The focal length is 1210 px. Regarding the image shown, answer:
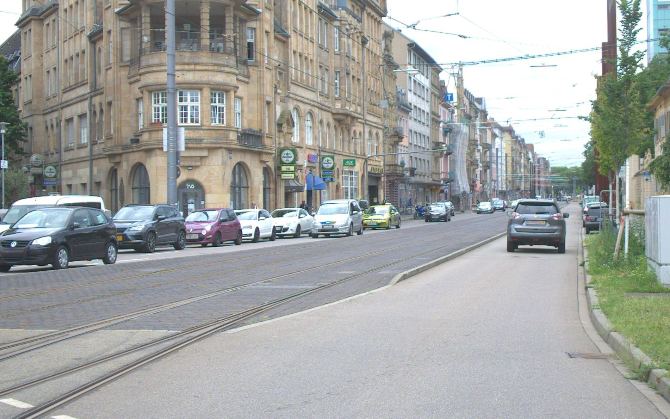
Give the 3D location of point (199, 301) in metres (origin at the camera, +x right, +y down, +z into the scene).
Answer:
(-2.03, 1.37, 18.15)

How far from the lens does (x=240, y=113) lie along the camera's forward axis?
2473 inches

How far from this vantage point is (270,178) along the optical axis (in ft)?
227

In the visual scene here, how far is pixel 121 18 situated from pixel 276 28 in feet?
29.0

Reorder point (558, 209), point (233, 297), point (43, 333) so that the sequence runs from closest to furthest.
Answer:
point (43, 333) < point (233, 297) < point (558, 209)

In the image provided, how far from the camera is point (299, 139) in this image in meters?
77.0

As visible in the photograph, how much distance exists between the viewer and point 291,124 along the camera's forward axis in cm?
7482

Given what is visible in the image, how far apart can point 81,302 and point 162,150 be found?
45.2 metres

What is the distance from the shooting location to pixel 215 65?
61.5m

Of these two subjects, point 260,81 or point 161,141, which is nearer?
point 161,141

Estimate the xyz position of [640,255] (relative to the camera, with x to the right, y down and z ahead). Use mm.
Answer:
(6306, 939, 24942)

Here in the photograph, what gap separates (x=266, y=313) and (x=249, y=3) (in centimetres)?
5055

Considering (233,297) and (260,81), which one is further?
(260,81)

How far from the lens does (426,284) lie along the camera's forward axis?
73.3 ft

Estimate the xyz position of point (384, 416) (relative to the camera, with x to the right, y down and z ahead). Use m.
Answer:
(0.34, 1.44, 8.45)

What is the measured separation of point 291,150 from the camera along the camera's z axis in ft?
244

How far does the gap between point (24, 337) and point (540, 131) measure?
67.3 metres

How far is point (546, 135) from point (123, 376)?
69674 millimetres

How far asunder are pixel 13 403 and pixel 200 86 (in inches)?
2093

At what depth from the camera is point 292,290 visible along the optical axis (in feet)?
65.6

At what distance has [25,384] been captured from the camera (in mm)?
9866

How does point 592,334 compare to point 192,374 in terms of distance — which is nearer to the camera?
point 192,374

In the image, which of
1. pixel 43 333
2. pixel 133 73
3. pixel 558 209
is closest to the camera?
pixel 43 333
